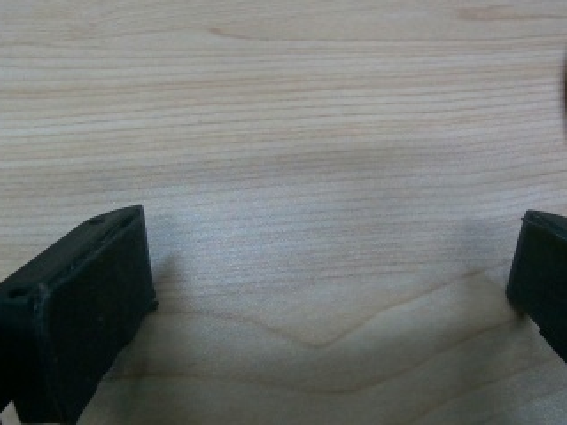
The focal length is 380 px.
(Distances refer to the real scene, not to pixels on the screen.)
How far is the spot at column 512, row 213 to the spot at column 397, row 390?
=> Roughly 0.063 metres in a straight line.
Find the depth of the spot at column 378, row 252.
=> Somewhere near 0.109 metres.
Give me the depth of the spot at column 397, row 390.
=> It's about 0.094 metres away.
Calculate the distance from the spot at column 215, row 23 to the spot at column 468, row 277.
=> Around 0.124 metres, point to point.
Checking: how far is the spot at column 215, row 23 from my camera right now?
=> It's 0.144 metres away.
For my depth test, please say which of the spot at column 468, row 277 and the spot at column 454, row 123 is the farther object.
=> It's the spot at column 454, row 123.
